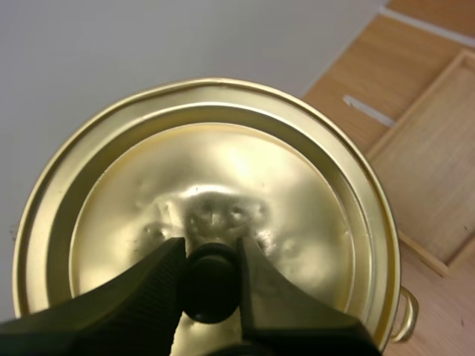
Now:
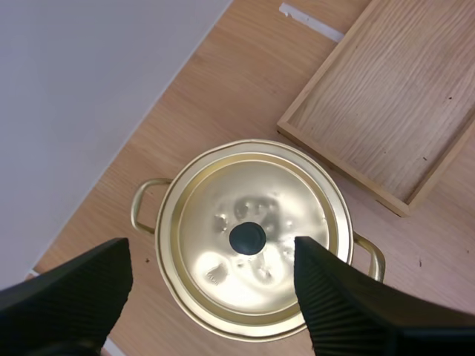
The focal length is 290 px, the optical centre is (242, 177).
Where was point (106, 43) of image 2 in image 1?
hidden
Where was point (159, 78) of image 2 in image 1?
hidden
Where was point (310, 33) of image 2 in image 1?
[368, 119]
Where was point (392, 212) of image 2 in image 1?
[435, 272]
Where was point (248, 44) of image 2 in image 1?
hidden
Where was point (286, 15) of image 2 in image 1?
[348, 104]
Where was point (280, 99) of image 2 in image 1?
hidden
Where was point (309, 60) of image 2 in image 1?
[365, 139]
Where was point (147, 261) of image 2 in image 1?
hidden
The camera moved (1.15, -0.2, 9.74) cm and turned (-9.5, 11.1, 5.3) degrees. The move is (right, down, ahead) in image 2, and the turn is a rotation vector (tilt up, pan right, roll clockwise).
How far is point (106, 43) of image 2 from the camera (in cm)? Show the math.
Match in image 1: hidden, so can't triangulate
Depth by eye ≈ 25.3 cm
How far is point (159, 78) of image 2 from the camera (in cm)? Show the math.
Match in image 1: hidden, so can't triangulate
Depth by eye ≈ 34.3 cm
